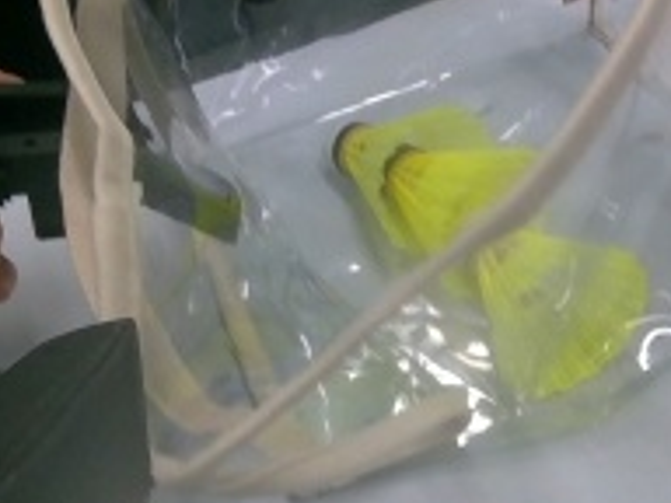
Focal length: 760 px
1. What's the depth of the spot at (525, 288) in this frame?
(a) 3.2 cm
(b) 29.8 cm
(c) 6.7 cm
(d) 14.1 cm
b
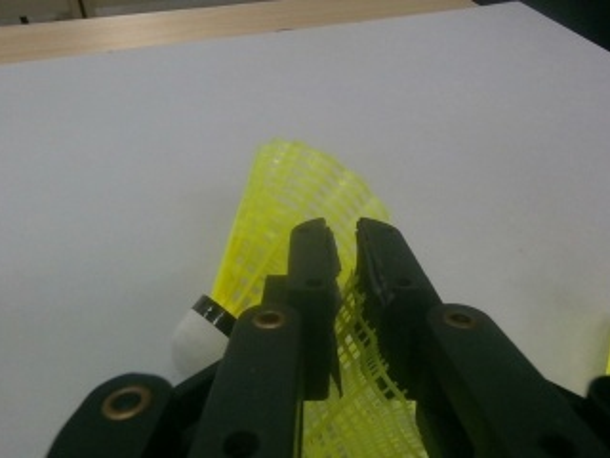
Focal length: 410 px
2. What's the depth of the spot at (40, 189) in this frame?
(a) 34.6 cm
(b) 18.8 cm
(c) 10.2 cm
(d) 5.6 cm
b
